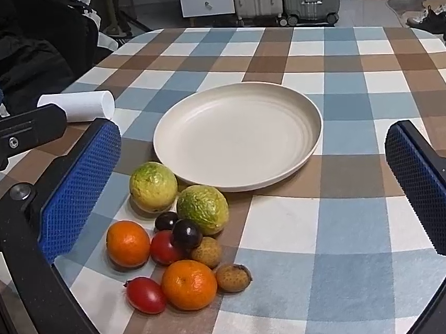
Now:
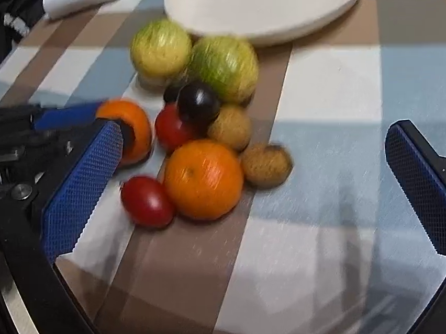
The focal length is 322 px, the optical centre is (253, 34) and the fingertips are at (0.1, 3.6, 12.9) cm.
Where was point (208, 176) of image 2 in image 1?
[195, 283]
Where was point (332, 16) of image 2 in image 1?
[286, 175]
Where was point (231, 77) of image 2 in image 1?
[211, 218]
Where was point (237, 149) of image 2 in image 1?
[212, 267]
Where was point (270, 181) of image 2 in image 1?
[236, 288]
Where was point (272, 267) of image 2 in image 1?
out of view
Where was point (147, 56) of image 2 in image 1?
[145, 193]
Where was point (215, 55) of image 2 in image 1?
[201, 202]
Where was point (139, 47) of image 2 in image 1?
[138, 184]
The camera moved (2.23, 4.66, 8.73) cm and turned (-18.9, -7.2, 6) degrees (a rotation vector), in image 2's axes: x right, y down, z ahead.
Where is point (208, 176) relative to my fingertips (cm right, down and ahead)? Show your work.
Same point in image 1: (195, 283)
Lens distortion: too large to triangulate
Estimated depth: about 15.2 cm
Right of the camera: about -2.3 cm
Down from the camera: about 7.2 cm
From the fingertips = (right, down, depth) - fingertips = (-2.3, 7.2, 15.2) - (0.1, 3.6, 12.9) = (-2.4, 3.6, 2.3) cm
Between the fingers? no
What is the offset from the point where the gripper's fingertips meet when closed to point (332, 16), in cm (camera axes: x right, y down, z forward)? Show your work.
Same point in image 1: (286, 175)
Lens distortion: too large to triangulate
Estimated depth: about 24.0 cm
Right of the camera = (x - centre x) * depth / focal length = (332 - 253) * 24.0 / 322 = 5.9 cm
Down from the camera = (y - centre y) * depth / focal length = (16 - 34) * 24.0 / 322 = -1.3 cm
From the fingertips = (right, down, depth) - fingertips = (5.9, -1.3, 24.0) - (0.1, 3.6, 12.9) = (5.8, -4.9, 11.1) cm
Between the fingers? no
